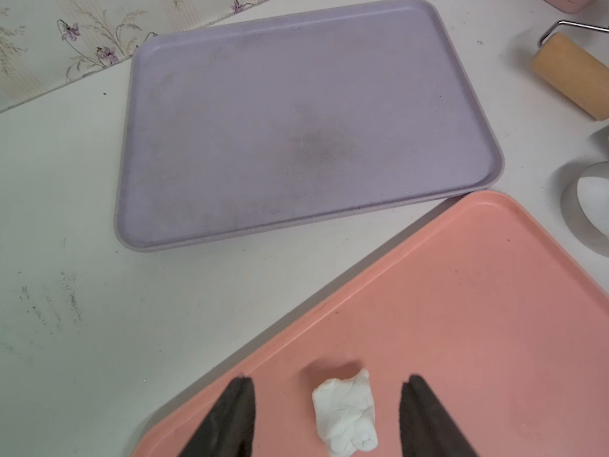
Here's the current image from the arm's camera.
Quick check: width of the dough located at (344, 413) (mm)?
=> Approximately 42 mm.
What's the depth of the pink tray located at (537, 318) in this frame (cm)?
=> Somewhere near 28.9 cm.
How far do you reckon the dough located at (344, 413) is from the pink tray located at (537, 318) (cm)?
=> Around 17.5 cm, point to point.
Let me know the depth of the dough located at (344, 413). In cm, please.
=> Maybe 23.8 cm.
